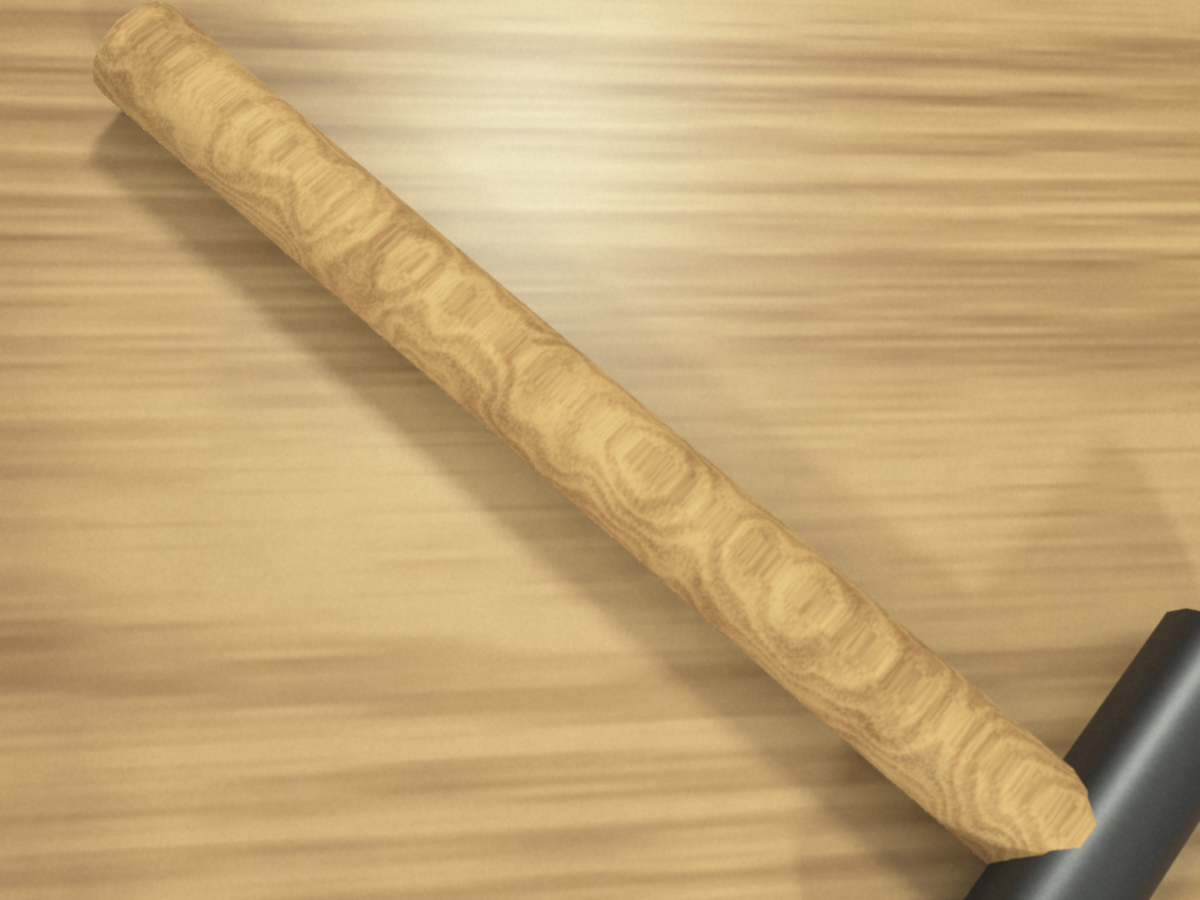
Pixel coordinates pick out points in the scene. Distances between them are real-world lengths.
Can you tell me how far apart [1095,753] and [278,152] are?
0.203 m

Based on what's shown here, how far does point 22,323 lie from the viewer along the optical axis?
292mm

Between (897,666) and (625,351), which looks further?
(625,351)

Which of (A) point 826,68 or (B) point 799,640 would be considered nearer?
(B) point 799,640

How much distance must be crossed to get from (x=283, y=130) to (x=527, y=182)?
0.059 metres

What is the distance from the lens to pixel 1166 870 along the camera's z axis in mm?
259

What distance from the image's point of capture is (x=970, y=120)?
1.133ft

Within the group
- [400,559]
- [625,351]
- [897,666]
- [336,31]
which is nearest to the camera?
[897,666]

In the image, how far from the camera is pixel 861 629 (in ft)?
0.866

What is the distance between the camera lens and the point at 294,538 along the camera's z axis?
0.927ft

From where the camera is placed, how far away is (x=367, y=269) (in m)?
0.282

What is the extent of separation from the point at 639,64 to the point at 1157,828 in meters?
0.207

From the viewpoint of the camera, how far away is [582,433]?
273 millimetres

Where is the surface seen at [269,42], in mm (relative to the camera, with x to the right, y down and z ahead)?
(-78, -97, 327)

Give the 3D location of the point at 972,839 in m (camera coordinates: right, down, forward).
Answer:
(0.071, 0.074, 0.261)

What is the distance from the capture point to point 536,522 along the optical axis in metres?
0.290

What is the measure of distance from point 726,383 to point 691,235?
3.8 cm

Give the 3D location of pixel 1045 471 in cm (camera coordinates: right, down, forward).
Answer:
(10.0, 0.5, 31.1)

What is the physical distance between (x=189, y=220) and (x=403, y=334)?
0.206 ft

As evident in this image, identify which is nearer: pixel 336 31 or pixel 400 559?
pixel 400 559

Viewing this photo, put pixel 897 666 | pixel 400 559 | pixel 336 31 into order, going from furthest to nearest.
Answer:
pixel 336 31 → pixel 400 559 → pixel 897 666

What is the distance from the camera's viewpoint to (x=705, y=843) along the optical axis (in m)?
0.270

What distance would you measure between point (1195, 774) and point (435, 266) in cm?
17.8
